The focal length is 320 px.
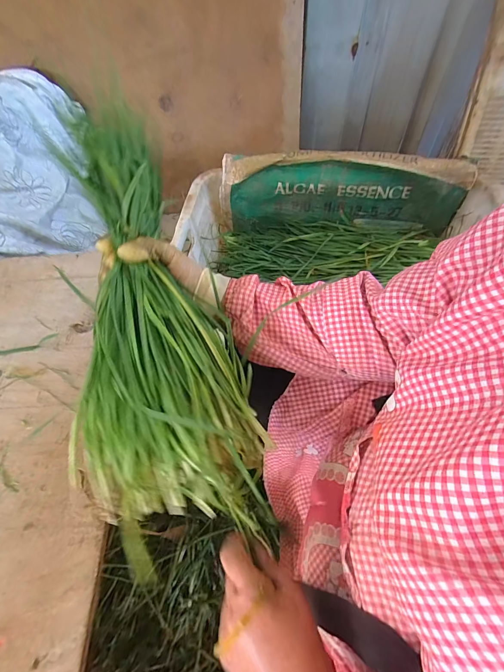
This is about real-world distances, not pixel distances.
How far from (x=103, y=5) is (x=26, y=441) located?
100.2 cm

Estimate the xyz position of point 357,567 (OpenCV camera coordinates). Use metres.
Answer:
(0.081, 0.177, 0.247)

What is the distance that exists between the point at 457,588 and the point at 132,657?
71.5 centimetres

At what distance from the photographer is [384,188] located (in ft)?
2.395

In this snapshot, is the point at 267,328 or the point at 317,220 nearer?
the point at 267,328

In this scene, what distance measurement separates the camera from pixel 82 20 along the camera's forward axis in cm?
80.3

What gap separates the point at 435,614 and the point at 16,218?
99.6 cm

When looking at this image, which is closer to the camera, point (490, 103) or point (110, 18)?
point (490, 103)

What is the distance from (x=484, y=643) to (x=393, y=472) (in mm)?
82

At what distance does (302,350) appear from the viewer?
35.8 centimetres

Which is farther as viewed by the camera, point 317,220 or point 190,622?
point 317,220

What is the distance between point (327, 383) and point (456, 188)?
0.600m

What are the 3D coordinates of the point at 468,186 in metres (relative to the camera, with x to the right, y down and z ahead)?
(0.457, -0.317, 0.683)

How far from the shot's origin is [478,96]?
2.013ft

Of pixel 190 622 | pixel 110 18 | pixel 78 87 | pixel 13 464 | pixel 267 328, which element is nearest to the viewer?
pixel 267 328

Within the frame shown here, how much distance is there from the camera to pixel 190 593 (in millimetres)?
548

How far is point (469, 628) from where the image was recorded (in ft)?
0.462

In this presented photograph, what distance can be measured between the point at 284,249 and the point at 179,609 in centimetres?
77.0

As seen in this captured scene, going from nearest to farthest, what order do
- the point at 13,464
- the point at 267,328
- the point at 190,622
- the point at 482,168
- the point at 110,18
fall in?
the point at 267,328, the point at 13,464, the point at 190,622, the point at 482,168, the point at 110,18

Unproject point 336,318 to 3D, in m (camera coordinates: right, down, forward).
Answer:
(0.085, -0.018, 0.326)

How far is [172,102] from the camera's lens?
0.966 meters

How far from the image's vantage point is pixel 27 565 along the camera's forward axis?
0.375 meters

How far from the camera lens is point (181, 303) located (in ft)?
1.081
